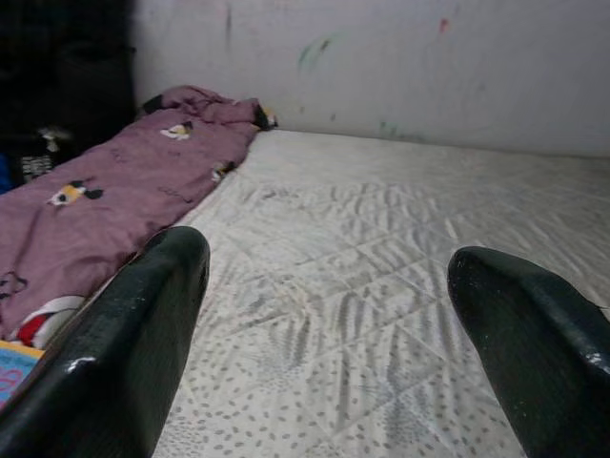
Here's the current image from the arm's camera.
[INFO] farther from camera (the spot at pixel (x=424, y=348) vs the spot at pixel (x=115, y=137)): The spot at pixel (x=115, y=137).
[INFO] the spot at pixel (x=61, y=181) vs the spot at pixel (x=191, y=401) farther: The spot at pixel (x=61, y=181).
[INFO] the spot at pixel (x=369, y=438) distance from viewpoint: 40cm.
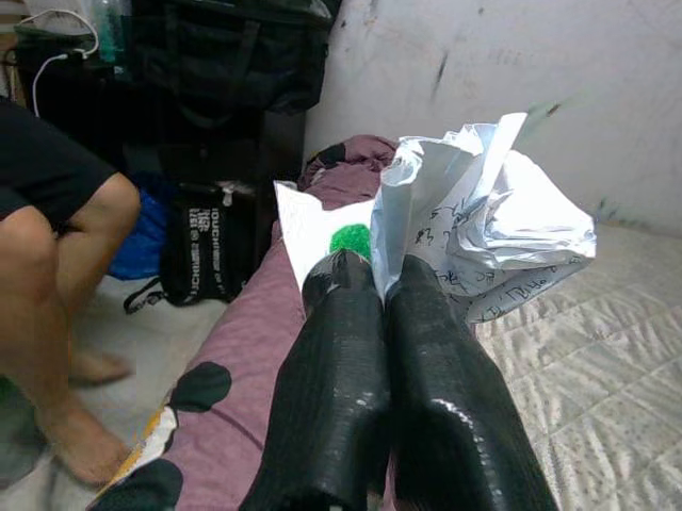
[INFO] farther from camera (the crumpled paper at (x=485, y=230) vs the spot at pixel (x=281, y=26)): The spot at pixel (x=281, y=26).
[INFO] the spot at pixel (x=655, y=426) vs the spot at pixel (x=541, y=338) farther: The spot at pixel (x=541, y=338).
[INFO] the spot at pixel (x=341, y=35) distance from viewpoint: 124cm.
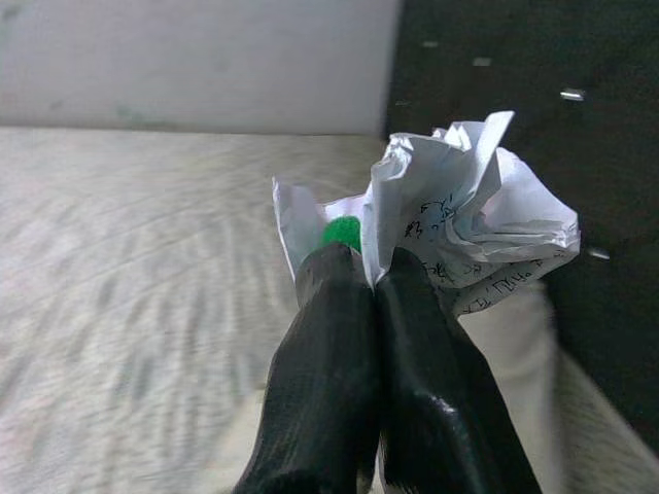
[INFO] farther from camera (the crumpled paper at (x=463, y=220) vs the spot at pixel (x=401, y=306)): The crumpled paper at (x=463, y=220).
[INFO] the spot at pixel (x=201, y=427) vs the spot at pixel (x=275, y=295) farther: The spot at pixel (x=275, y=295).
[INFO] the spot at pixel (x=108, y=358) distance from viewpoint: 57cm.
